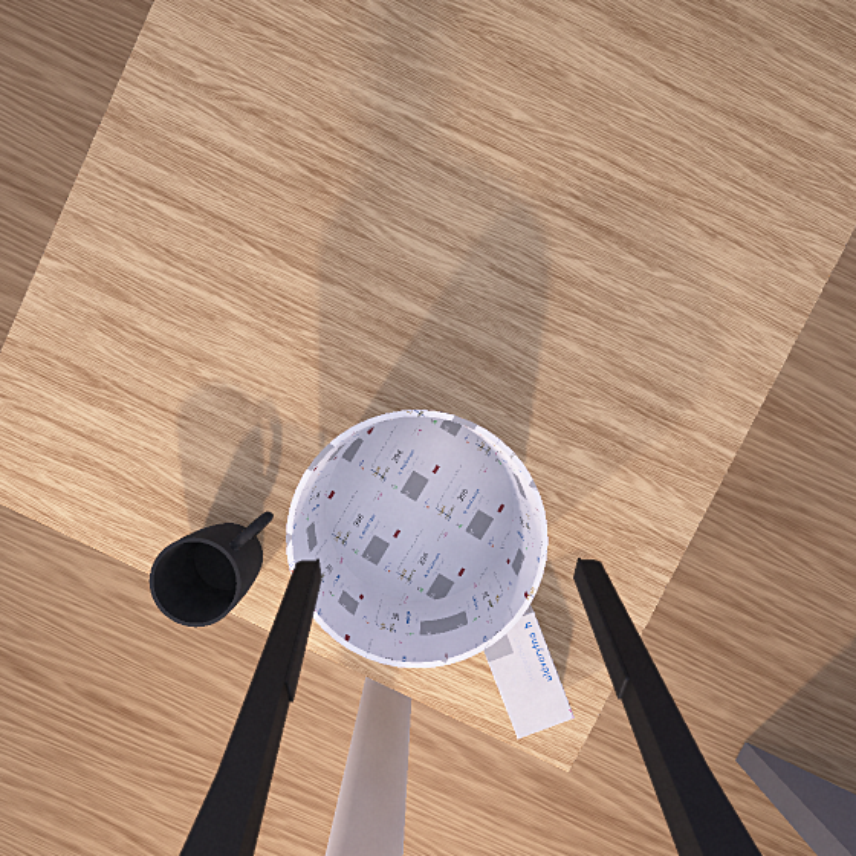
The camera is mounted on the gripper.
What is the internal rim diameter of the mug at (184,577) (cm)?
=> 7.4 centimeters
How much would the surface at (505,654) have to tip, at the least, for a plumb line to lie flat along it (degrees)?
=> 90 deg
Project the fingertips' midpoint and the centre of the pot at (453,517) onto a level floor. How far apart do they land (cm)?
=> 5.7 centimeters
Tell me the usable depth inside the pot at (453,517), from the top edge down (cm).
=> 11.2 centimeters
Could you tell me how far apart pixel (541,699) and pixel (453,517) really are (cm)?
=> 19.1 centimeters
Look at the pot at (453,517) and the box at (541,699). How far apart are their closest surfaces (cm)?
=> 2.1 centimeters
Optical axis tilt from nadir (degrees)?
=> 3 deg
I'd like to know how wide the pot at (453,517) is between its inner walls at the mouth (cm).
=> 19.7 centimeters
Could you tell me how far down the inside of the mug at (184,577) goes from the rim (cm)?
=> 6.4 centimeters
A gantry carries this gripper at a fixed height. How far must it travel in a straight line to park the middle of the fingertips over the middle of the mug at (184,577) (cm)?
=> 23.8 centimeters
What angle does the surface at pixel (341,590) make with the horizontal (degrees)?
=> 89 deg
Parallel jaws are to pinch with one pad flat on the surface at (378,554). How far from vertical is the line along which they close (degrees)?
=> 0 deg
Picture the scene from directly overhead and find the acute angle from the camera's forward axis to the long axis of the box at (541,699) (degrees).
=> 20 deg
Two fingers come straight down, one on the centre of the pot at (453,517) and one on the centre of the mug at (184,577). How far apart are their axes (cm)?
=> 20.5 centimeters
